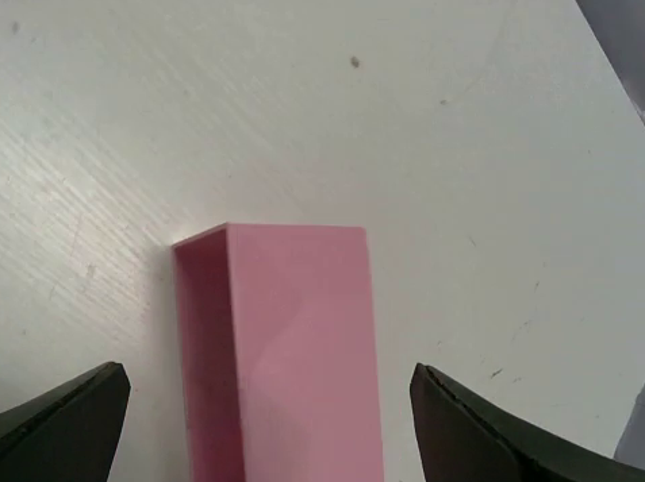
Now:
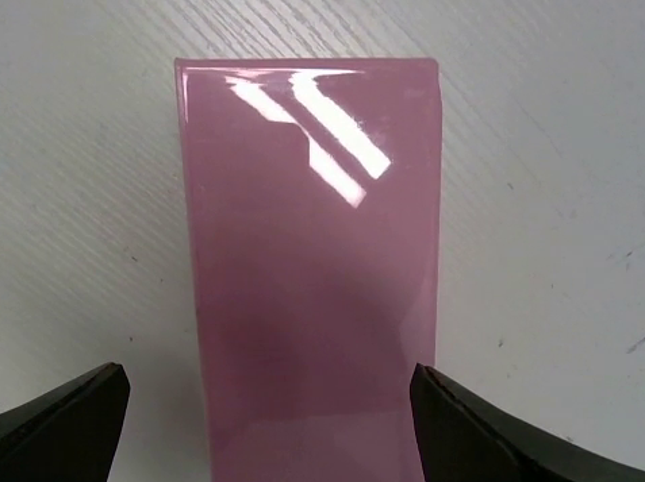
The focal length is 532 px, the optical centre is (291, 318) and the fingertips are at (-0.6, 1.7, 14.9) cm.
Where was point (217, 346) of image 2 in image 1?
[253, 413]
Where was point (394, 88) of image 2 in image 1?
[344, 242]
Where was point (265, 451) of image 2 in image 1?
out of view
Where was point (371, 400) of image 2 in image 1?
[349, 440]
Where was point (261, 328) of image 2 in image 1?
[281, 397]
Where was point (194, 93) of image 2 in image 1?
[237, 240]
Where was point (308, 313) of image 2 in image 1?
[308, 382]
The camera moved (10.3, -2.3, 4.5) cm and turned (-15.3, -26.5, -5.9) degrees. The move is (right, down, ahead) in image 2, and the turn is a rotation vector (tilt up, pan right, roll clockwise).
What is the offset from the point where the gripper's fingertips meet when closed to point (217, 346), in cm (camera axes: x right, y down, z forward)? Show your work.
Same point in image 1: (253, 413)
Lens distortion: small
Without the rotation = (253, 413) rotated by (15.3, 26.5, 5.9) degrees = (508, 278)
Disparity in x = 508 - 217 = 291 px
Pixels from centre = 508 - 291 = 217 px
Depth = (focal length * move right - pixels from centre * move ahead) / disparity = (532 * 10.3 - 217 * 4.5) / 291 = (5479.6 - 976.5) / 291 = 4503.1 / 291 = 15.5 cm
Right of the camera = (x - centre x) * depth / focal length = (217 - 291) * 15.5 / 532 = -2.2 cm
Down from the camera = (y - centre y) * depth / focal length = (346 - 318) * 15.5 / 532 = 0.8 cm
Offset = (right, down, depth) - fingertips = (-2.2, 0.8, 15.5) - (-0.6, 1.7, 14.9) = (-1.6, -0.9, 0.6) cm
Between the fingers? maybe
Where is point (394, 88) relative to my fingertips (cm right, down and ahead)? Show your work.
Same point in image 1: (344, 242)
Lens distortion: small
Without the rotation = (344, 242) rotated by (15.3, 26.5, 5.9) degrees = (665, 77)
Disparity in x = 665 - 394 = 271 px
Pixels from centre = 665 - 291 = 374 px
Depth = (focal length * move right - pixels from centre * move ahead) / disparity = (532 * 10.3 - 374 * 4.5) / 271 = (5479.6 - 1683) / 271 = 3796.6 / 271 = 14.0 cm
Right of the camera = (x - centre x) * depth / focal length = (394 - 291) * 14.0 / 532 = 2.7 cm
Down from the camera = (y - centre y) * depth / focal length = (88 - 318) * 14.0 / 532 = -6.1 cm
Offset = (right, down, depth) - fingertips = (2.7, -6.1, 14.0) - (-0.6, 1.7, 14.9) = (3.3, -7.8, -0.9) cm
Between the fingers? no
